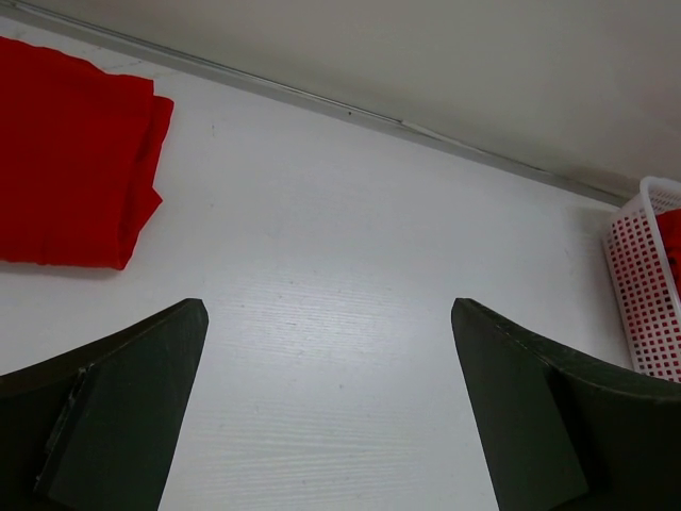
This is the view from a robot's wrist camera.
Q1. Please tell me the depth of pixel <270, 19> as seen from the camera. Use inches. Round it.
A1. That's 18 in.

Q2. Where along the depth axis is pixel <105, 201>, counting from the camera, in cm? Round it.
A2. That's 35 cm.

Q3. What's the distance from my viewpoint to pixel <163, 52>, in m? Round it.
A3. The depth is 0.47 m.

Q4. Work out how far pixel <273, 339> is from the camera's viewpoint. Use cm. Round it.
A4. Pixel <273, 339> sits about 41 cm away.

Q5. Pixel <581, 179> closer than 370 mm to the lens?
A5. No.

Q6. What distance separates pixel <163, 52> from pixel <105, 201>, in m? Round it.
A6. Around 0.22 m, point to point.

